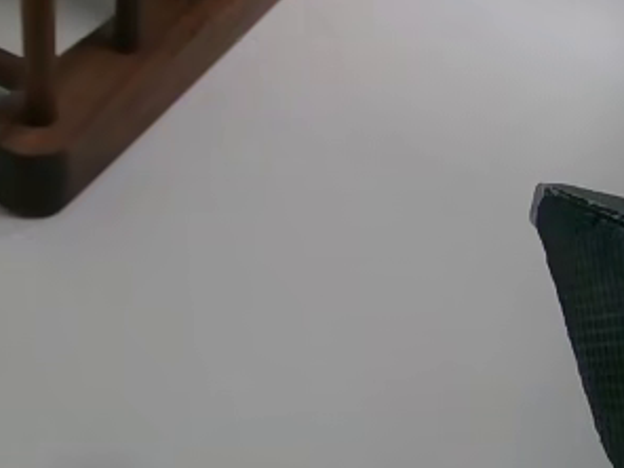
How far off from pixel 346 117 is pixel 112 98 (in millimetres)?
72

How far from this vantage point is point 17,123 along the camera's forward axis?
0.612ft

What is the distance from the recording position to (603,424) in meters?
0.099

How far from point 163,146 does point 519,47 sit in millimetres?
134

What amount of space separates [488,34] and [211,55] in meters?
0.101

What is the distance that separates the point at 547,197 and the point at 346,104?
144 mm

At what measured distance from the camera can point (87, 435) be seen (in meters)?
0.154

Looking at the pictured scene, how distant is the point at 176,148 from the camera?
8.61 inches

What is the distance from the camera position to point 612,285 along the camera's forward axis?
9.5 cm

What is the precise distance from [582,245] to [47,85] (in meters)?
0.126

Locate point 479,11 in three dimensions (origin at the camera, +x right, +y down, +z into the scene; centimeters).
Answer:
(5.8, -7.9, 30.2)

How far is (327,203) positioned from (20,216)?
7.6cm

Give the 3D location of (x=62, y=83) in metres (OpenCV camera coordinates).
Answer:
(-0.062, -0.037, 0.200)

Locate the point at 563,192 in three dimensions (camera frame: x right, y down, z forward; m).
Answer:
(0.029, -0.005, 0.105)

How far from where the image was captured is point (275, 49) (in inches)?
10.24

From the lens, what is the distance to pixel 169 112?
0.750ft

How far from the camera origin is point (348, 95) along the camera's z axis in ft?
0.820

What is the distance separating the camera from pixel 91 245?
7.44 inches
